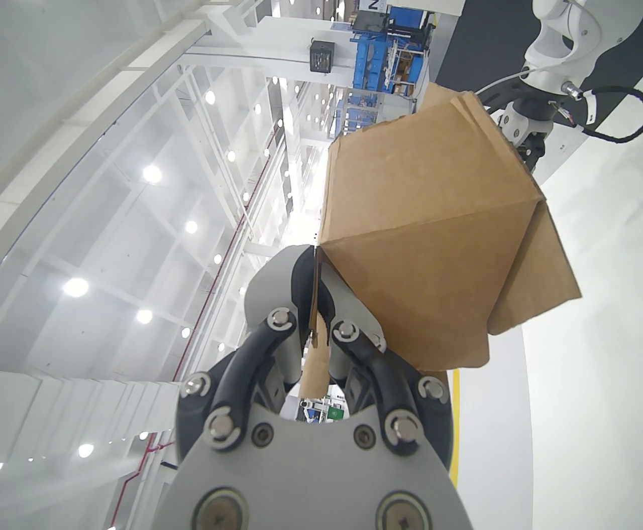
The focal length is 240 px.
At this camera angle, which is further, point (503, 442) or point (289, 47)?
point (289, 47)

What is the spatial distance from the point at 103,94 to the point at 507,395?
22.415ft

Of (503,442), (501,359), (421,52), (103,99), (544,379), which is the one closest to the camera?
(544,379)

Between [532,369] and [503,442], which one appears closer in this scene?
[532,369]

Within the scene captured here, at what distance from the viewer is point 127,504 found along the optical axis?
21.628 feet

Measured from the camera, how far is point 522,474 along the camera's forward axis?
108.4 centimetres

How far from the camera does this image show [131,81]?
4.116 meters

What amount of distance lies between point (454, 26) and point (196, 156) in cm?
839.6

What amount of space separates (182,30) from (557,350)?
25.017 ft

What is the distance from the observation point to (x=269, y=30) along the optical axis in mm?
5903

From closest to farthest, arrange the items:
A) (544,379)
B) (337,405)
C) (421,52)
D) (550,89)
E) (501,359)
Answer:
1. (550,89)
2. (544,379)
3. (501,359)
4. (421,52)
5. (337,405)

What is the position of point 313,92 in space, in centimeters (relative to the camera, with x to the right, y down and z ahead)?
(-3.0, -760.5, 1011.5)

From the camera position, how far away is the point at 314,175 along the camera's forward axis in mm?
10875

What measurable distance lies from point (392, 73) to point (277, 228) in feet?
23.992

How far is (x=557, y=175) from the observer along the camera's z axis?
50.9 cm

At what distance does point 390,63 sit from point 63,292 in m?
9.023

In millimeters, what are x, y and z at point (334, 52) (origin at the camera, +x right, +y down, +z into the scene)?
(526, -5571, 5946)

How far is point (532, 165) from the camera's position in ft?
1.085

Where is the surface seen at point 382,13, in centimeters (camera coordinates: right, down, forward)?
(160.9, -603.3, 523.9)

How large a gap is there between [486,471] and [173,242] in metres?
8.345

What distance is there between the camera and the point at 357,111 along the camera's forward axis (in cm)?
560.8

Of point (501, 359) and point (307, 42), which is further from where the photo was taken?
point (307, 42)

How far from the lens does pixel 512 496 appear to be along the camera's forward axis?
3.591 ft
